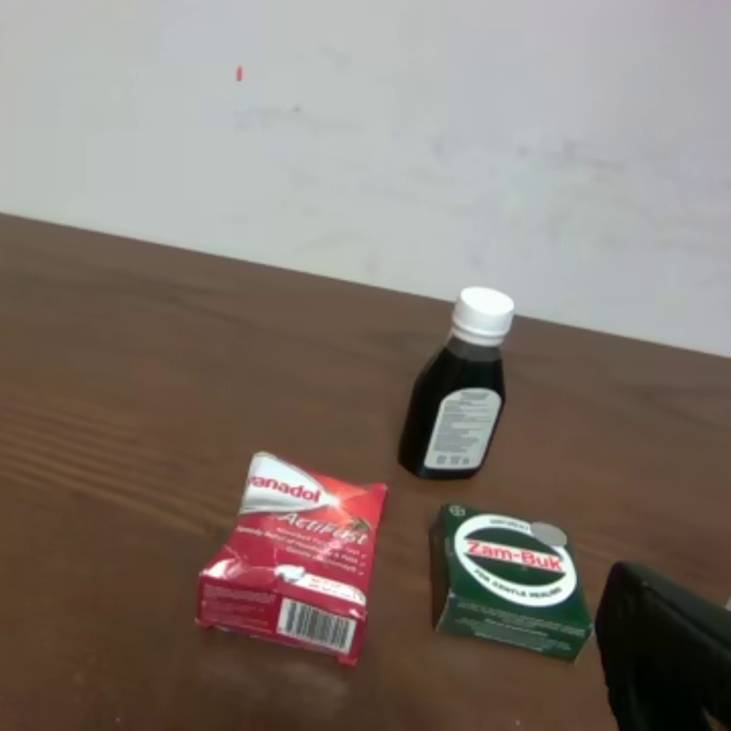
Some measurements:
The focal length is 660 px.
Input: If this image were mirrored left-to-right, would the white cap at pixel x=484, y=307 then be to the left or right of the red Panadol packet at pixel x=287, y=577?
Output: Left
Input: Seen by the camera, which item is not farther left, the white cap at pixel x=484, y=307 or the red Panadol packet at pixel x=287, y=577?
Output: The white cap
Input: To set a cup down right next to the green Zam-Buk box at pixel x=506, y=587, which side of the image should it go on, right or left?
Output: Right
